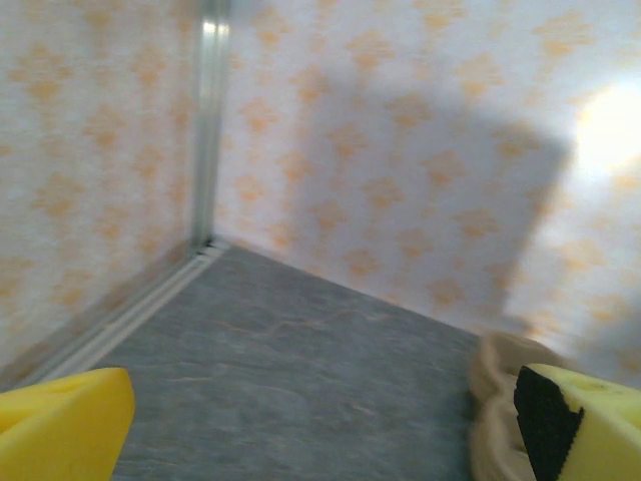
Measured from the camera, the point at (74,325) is 50.3 cm away.
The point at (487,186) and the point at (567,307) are 22.0 cm apart.
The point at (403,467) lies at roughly 39.8 cm from the camera.
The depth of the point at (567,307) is 57.3 cm.
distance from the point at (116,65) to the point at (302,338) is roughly 39.4 cm
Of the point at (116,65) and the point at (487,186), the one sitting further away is the point at (487,186).
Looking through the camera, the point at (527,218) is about 54.1 cm away.
